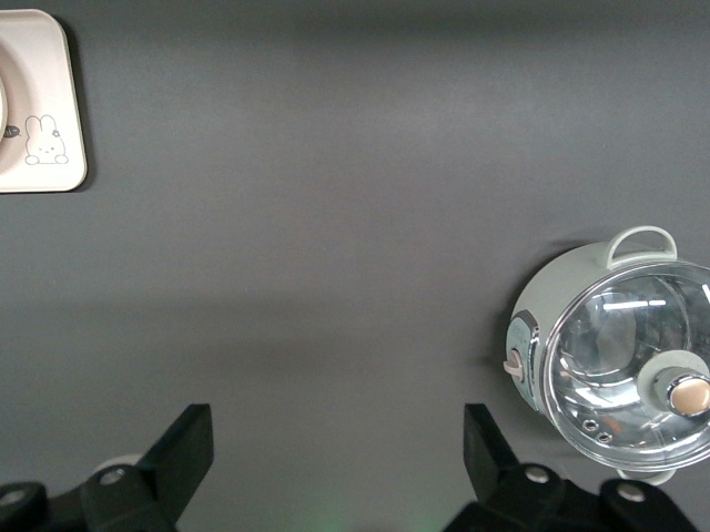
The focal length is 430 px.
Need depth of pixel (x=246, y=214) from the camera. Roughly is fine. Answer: 58 centimetres
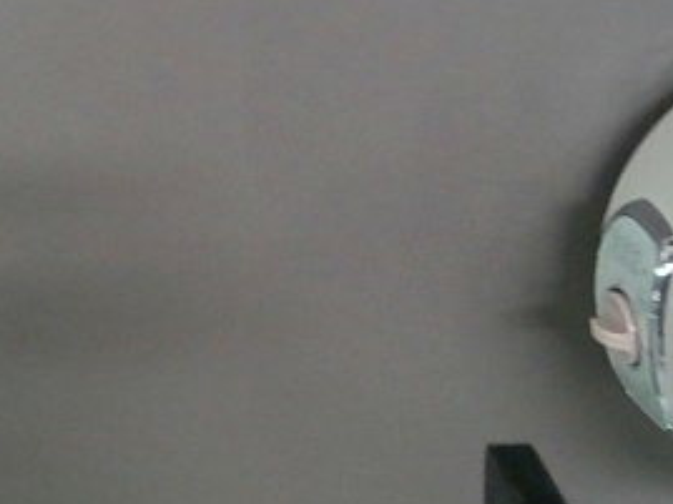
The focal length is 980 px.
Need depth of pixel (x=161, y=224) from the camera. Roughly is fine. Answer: 58 centimetres
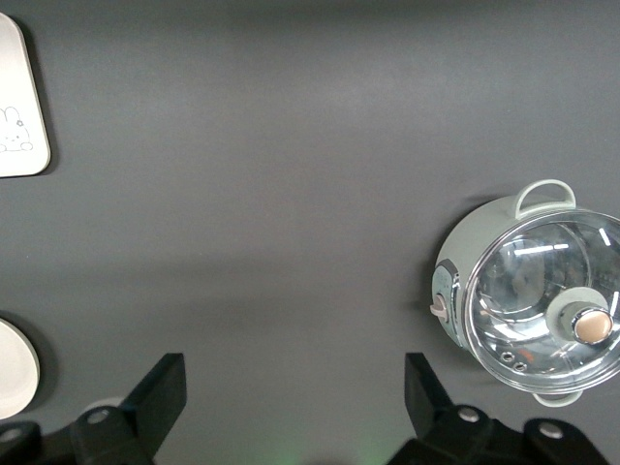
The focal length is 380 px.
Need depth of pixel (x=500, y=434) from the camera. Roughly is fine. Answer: 10 centimetres
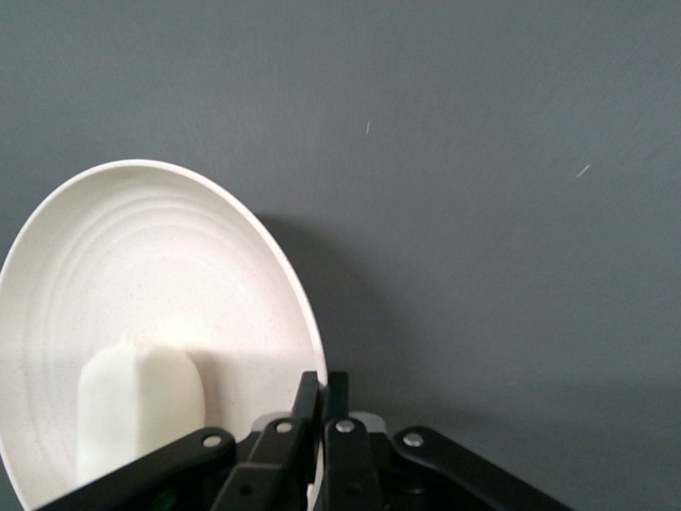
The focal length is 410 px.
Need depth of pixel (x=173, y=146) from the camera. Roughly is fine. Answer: 25 centimetres
